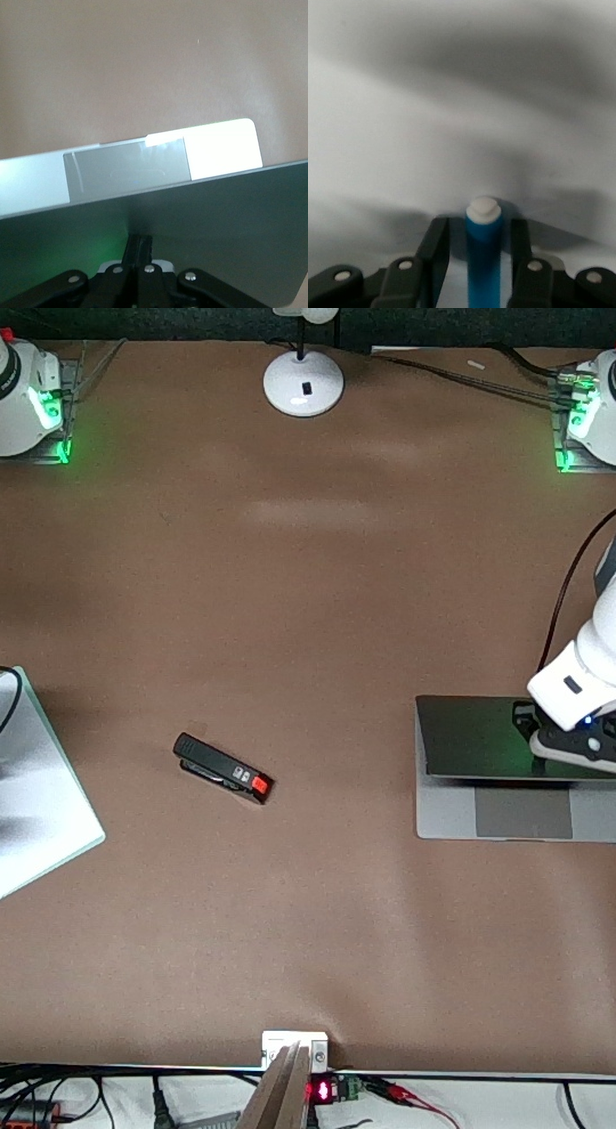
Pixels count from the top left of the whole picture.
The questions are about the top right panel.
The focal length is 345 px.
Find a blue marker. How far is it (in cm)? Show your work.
Location: (484, 257)
Opposite edges: (467, 262), (500, 262)
Apparent size = 500 - 467 = 33 px
Actual size ~ 1.5 cm
Distance from the camera = focal length * actual size / apparent size = 345 * 1.5 / 33 = 15.7 cm
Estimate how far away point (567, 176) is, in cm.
14.9
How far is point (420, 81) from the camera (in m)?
0.141
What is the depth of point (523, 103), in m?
0.141
